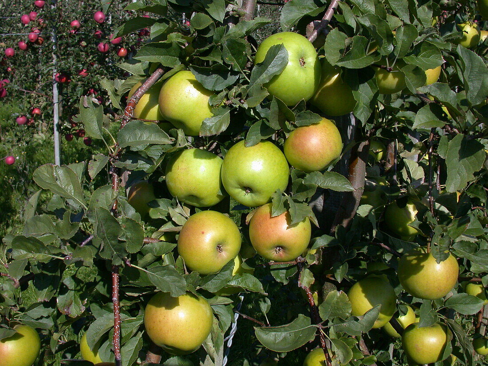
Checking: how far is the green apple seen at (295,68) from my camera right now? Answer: About 24.7 inches.
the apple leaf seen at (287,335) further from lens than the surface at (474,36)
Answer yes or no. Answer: No.
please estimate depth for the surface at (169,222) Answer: About 28.2 inches.
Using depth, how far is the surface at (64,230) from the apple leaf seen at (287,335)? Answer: About 10.9 inches.
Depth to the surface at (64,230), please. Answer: About 24.0 inches.
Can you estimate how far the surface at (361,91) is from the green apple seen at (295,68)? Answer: About 3.1 inches.
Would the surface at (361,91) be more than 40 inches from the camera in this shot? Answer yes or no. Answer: No.
